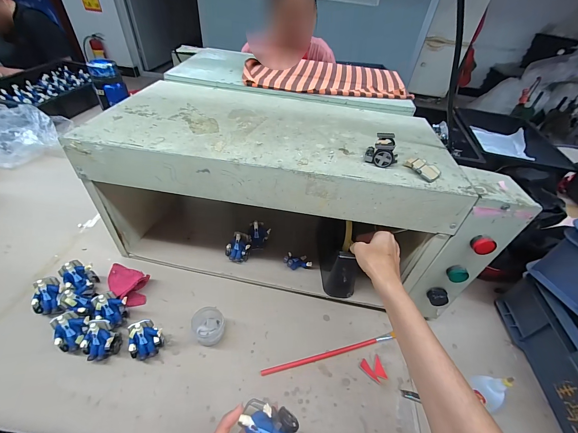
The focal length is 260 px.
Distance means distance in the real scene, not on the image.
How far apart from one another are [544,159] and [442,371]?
1.23 metres

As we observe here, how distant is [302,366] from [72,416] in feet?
1.12

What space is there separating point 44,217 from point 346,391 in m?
0.81

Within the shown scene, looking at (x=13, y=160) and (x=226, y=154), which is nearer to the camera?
(x=226, y=154)

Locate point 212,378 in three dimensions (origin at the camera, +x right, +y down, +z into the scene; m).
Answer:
(-0.123, 0.261, 0.421)

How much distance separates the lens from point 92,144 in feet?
1.25

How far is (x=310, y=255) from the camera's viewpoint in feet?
1.92

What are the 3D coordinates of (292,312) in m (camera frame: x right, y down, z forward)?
(0.006, 0.192, 0.520)

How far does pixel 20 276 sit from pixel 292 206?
585 mm

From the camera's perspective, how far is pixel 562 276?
0.42 metres

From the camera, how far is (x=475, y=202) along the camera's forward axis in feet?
1.11

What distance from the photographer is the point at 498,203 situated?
13.24 inches

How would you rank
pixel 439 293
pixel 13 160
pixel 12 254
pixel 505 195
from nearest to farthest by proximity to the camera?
pixel 505 195
pixel 439 293
pixel 12 254
pixel 13 160

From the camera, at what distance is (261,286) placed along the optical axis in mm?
550

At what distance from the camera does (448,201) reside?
344mm

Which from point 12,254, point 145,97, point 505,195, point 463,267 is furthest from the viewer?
point 12,254

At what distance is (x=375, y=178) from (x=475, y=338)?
40.4cm

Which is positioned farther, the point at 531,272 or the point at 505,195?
the point at 531,272

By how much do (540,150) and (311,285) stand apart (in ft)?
3.94

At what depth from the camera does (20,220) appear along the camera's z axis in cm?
64.6

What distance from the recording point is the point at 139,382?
409 mm

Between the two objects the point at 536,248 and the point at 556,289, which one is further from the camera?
the point at 536,248

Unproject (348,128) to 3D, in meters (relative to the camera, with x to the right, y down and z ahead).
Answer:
(0.107, -0.158, 0.470)
